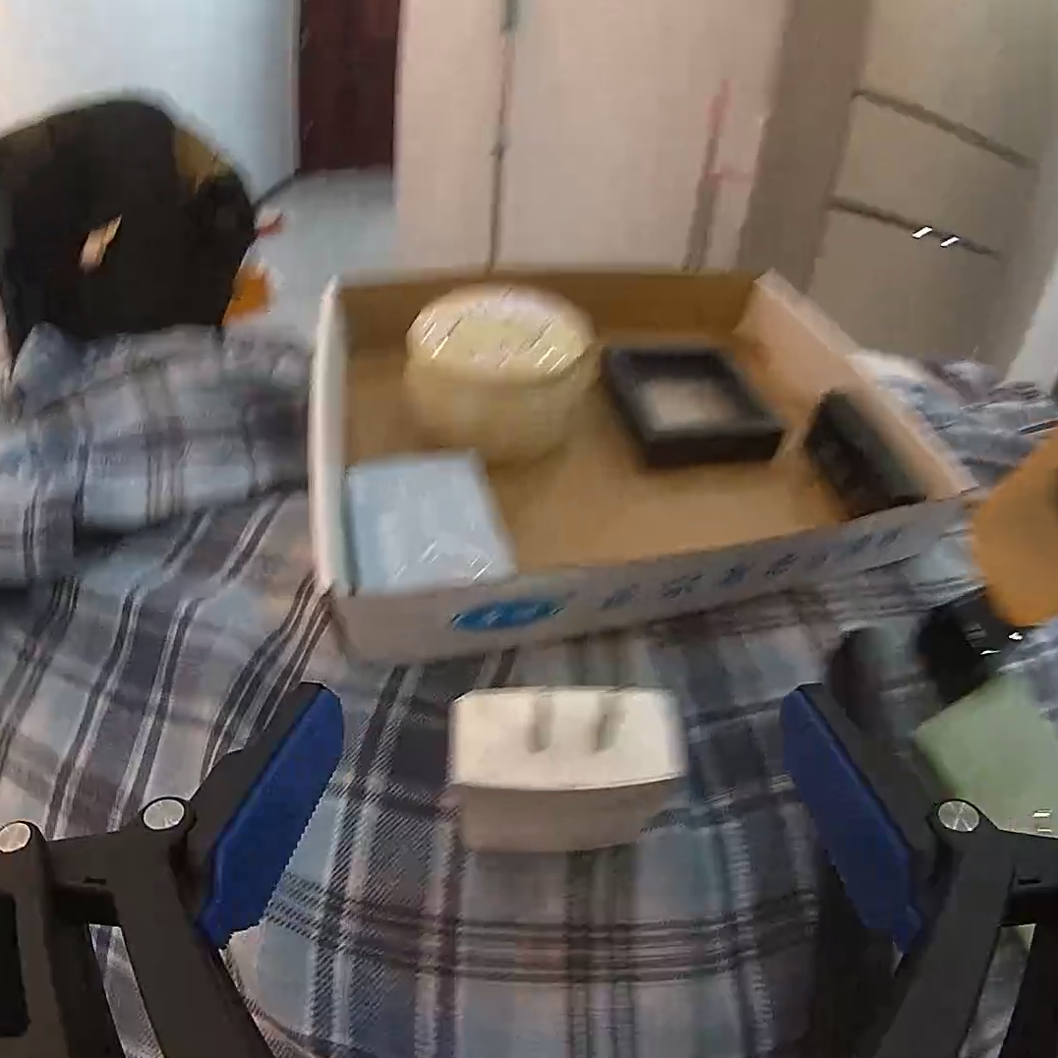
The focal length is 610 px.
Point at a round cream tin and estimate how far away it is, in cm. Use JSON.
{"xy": [499, 370], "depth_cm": 20.7}
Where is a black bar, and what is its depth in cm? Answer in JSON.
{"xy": [852, 448], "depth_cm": 23.3}
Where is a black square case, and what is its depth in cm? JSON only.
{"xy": [695, 404], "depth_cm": 27.6}
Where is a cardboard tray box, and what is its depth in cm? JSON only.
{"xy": [808, 340], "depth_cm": 29.0}
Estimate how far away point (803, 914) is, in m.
0.128
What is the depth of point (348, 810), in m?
0.140
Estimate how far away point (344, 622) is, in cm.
15.0
